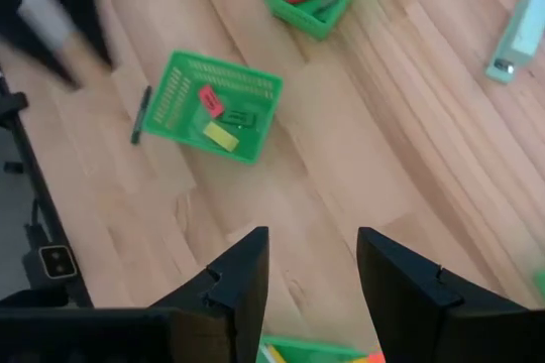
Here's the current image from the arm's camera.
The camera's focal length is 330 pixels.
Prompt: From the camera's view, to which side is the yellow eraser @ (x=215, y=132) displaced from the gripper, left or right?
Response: left

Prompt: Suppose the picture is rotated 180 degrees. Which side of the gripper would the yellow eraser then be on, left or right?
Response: right

